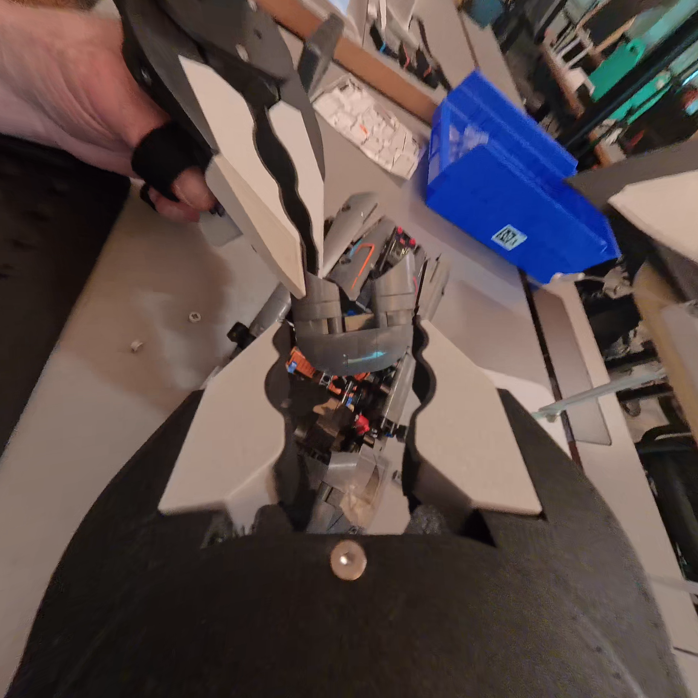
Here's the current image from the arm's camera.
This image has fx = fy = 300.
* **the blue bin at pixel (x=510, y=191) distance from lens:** 38 centimetres
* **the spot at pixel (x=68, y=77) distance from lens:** 14 centimetres
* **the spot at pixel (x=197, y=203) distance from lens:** 15 centimetres
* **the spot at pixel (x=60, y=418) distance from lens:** 17 centimetres
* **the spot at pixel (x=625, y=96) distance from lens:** 69 centimetres
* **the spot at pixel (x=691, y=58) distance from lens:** 377 centimetres
